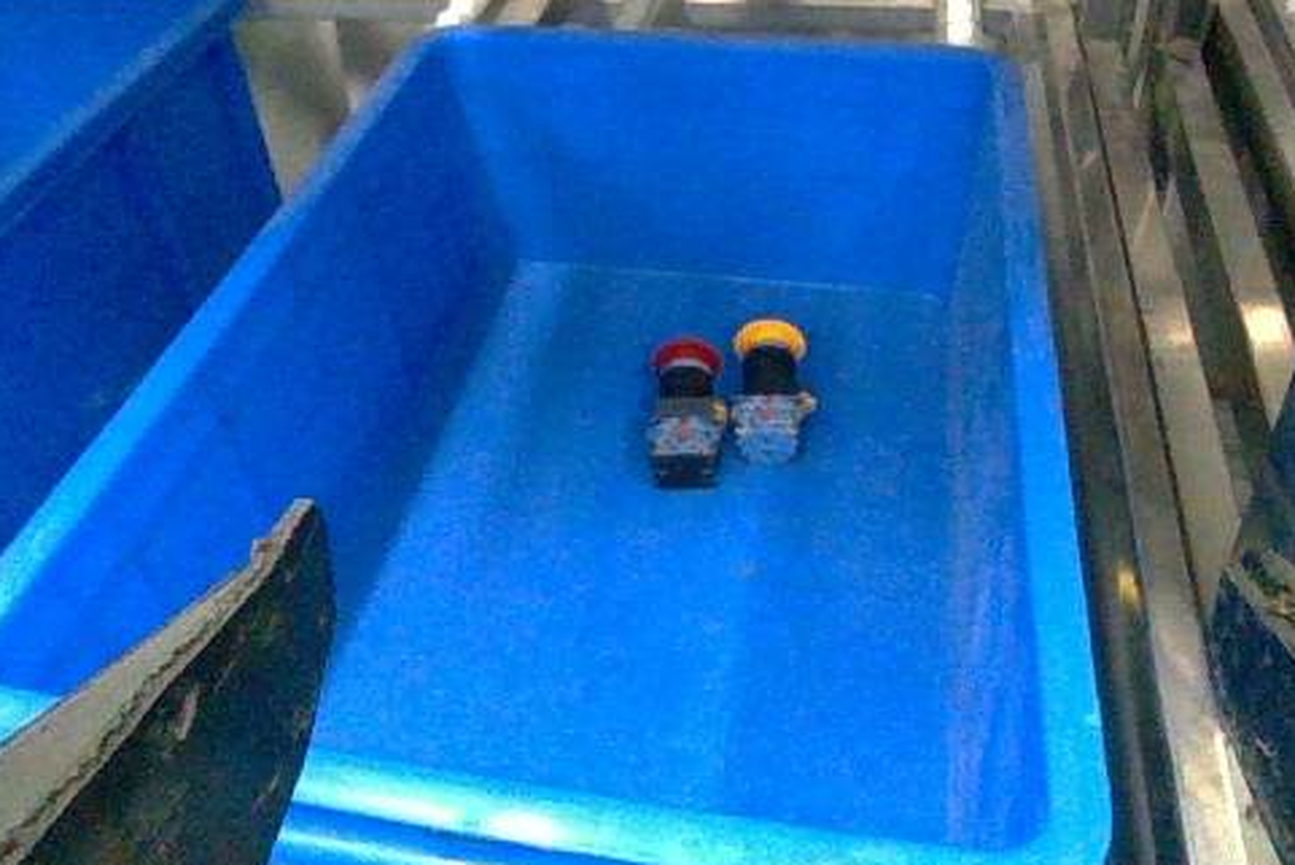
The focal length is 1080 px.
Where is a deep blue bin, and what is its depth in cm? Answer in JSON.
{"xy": [774, 715], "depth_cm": 46.9}
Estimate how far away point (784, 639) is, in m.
0.498
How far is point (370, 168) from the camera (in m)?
0.548
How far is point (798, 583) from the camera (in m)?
0.522
